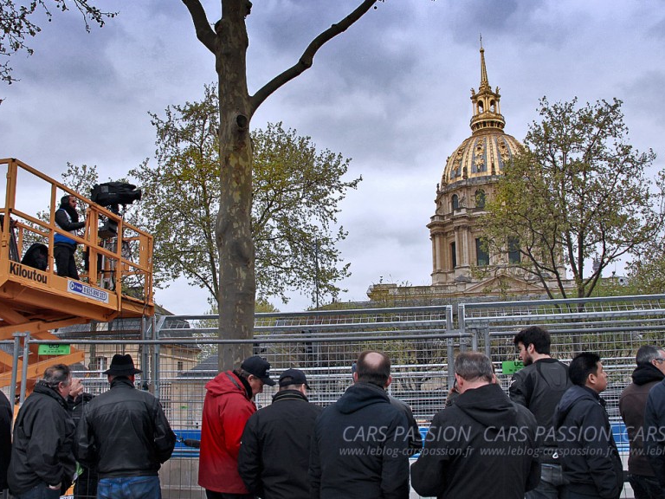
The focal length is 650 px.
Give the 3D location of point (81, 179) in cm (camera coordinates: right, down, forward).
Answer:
(-1006, -279, 2586)

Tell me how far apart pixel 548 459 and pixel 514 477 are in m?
1.27

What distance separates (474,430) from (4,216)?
5787 mm

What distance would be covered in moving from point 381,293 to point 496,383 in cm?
4002

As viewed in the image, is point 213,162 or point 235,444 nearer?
point 235,444

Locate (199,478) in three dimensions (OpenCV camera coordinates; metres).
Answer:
(-1.08, 1.86, 5.26)

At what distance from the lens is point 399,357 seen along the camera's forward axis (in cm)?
934

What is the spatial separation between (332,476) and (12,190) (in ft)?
17.5

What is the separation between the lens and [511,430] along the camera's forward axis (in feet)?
12.7

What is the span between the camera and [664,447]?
14.9 ft

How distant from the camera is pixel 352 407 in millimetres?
4218

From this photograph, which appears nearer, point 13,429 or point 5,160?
point 13,429

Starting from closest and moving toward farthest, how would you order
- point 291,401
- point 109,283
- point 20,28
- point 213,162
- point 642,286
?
1. point 291,401
2. point 109,283
3. point 20,28
4. point 213,162
5. point 642,286

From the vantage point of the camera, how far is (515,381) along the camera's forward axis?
18.2 feet

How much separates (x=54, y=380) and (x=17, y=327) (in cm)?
246

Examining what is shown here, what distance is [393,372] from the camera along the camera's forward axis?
9.00 meters

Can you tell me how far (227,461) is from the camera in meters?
5.15

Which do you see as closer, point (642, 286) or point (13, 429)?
point (13, 429)

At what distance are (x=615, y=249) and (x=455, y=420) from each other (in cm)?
2013

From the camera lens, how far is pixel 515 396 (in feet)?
18.0

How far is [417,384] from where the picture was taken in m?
9.53

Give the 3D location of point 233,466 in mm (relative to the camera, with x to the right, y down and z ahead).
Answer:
(-787, 1720, 5132)

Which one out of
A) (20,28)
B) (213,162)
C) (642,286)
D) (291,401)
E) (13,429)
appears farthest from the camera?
(642,286)
